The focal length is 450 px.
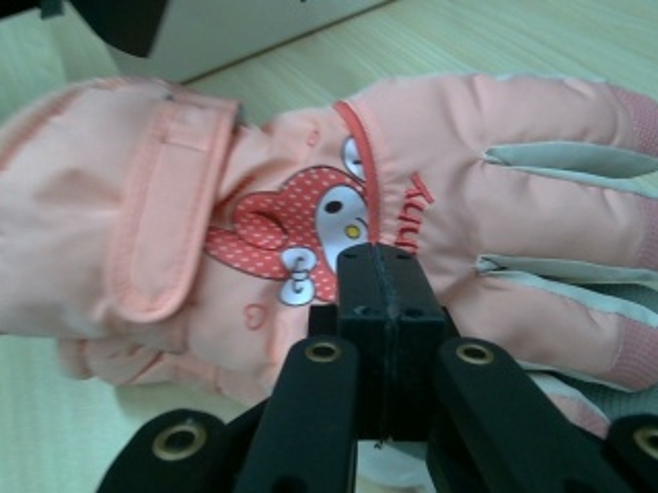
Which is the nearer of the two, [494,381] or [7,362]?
[494,381]

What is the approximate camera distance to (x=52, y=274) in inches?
4.79

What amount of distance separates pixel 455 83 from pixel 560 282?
63mm

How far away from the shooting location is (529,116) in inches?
4.11

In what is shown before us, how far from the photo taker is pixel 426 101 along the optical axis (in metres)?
0.124

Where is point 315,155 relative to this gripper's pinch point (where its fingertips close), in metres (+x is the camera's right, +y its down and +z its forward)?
(-0.012, -0.031, 0.009)

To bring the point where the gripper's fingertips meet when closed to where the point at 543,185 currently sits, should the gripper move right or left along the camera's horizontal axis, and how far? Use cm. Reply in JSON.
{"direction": "right", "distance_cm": 4.2}

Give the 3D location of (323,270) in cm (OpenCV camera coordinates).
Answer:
(-0.1, 0.6, 11.3)

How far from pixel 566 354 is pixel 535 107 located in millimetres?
59

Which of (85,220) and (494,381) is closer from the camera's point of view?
(494,381)

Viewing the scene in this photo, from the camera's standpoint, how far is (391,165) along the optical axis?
11.7 centimetres

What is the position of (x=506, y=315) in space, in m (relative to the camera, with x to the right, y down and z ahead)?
(0.041, 0.016, 0.104)

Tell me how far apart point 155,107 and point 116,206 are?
0.033m

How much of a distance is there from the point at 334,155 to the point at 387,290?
0.171 ft

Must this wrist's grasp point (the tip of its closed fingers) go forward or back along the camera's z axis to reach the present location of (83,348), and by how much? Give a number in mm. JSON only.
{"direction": "forward", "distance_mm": 33}

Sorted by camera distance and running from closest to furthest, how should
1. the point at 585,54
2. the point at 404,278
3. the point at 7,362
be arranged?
the point at 404,278, the point at 7,362, the point at 585,54

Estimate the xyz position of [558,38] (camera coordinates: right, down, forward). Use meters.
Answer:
(0.155, -0.141, 0.299)

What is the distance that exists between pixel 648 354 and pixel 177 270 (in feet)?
0.395

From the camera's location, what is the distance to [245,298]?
0.121 meters

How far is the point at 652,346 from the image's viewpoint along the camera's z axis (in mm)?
106

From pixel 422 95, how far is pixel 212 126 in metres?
0.061

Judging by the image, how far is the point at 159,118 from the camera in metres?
0.131

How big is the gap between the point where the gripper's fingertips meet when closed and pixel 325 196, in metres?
0.024

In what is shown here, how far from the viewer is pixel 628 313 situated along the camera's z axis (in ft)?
0.361

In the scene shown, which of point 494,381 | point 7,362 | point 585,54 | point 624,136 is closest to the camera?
point 494,381

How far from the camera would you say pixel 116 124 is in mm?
129

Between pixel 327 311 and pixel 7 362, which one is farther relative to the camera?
pixel 7 362
